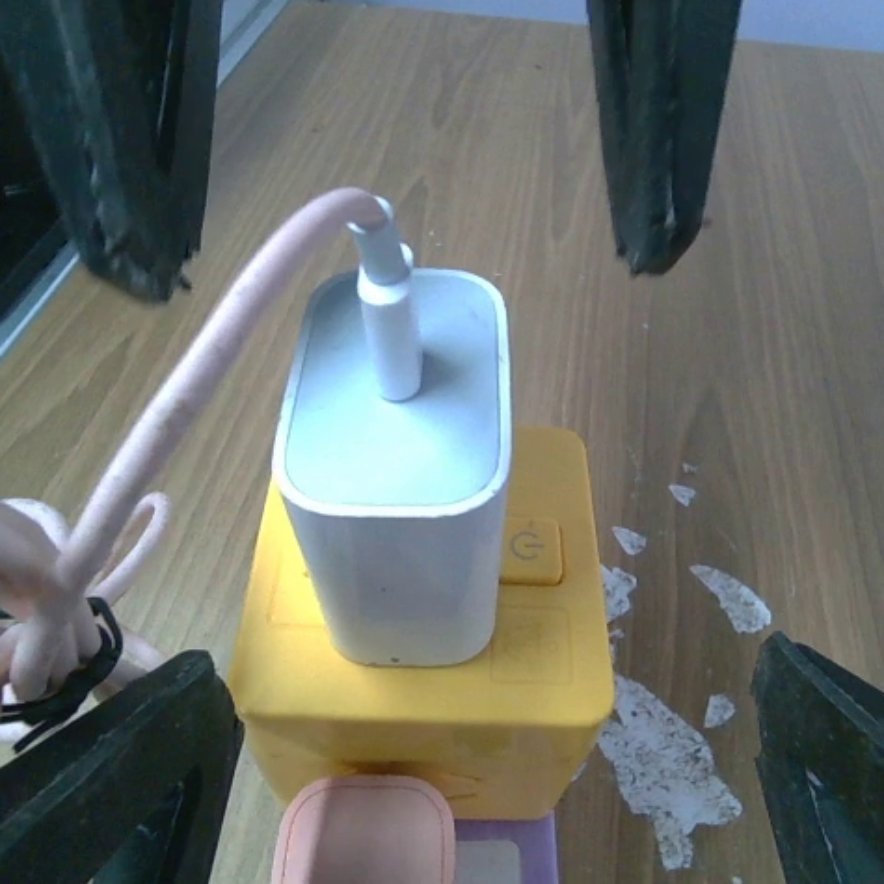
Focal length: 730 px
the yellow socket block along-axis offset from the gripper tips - 0.3 in.
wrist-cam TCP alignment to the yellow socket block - Right by 0.0 in, down by 0.6 in.
